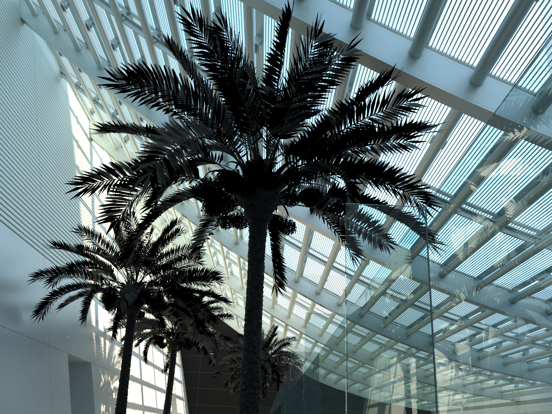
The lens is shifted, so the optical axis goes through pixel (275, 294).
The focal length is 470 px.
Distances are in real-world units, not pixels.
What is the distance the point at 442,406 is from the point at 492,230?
100cm

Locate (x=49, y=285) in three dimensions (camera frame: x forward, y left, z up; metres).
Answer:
(11.97, 5.77, 0.22)

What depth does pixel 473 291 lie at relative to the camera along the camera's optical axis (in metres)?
2.21

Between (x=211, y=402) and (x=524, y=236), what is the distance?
35.2 m

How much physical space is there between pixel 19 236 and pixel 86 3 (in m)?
6.20

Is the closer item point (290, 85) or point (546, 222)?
point (546, 222)

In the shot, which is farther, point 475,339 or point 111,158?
point 111,158

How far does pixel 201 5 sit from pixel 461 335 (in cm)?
835

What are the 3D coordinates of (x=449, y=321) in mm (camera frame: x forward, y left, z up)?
(2484, -919, -140)

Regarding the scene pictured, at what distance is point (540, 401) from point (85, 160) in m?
20.0

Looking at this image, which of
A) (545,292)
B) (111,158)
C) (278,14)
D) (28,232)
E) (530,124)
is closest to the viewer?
(545,292)

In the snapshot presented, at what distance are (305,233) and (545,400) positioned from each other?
12701 mm

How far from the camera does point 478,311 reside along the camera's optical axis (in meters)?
2.15

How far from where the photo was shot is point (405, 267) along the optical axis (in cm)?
284

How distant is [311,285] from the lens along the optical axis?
18539 millimetres

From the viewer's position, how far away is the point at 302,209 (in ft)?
41.8

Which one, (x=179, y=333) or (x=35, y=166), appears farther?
(x=179, y=333)

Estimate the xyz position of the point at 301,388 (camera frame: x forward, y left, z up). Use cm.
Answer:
(822, -44, -165)

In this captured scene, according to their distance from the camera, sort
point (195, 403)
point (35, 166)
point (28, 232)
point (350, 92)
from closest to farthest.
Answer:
point (350, 92) < point (28, 232) < point (35, 166) < point (195, 403)

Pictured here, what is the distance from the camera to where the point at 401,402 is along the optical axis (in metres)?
2.62

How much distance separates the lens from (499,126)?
6.65 feet

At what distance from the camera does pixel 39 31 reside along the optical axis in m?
14.2

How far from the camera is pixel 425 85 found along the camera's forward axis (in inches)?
265
